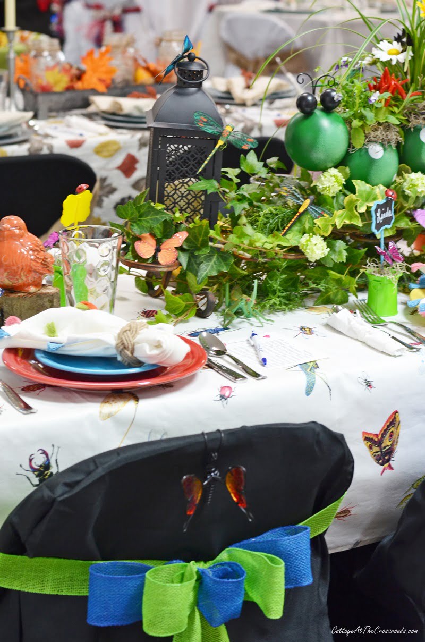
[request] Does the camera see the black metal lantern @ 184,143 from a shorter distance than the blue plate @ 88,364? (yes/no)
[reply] No
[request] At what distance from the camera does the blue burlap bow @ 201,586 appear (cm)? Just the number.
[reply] 150
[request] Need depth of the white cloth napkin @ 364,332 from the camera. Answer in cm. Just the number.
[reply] 192
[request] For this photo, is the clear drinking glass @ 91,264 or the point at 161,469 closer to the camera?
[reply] point at 161,469
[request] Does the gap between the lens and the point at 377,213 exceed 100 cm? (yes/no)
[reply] Yes
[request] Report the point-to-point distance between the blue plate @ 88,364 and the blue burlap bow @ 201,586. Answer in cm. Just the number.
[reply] 40
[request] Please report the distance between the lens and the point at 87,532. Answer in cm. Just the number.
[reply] 144
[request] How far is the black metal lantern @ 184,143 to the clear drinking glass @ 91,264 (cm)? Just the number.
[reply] 32
